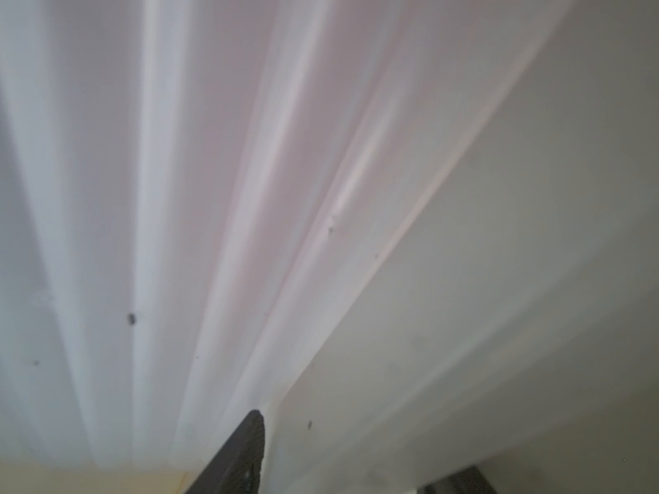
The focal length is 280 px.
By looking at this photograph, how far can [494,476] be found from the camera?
5.8 cm

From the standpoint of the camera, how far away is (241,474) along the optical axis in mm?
70

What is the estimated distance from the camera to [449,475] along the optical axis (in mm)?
64

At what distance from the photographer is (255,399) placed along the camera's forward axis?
0.103 metres

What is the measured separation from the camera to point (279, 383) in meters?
0.096

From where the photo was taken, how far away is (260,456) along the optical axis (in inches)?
3.40

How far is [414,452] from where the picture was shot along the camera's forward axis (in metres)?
0.064
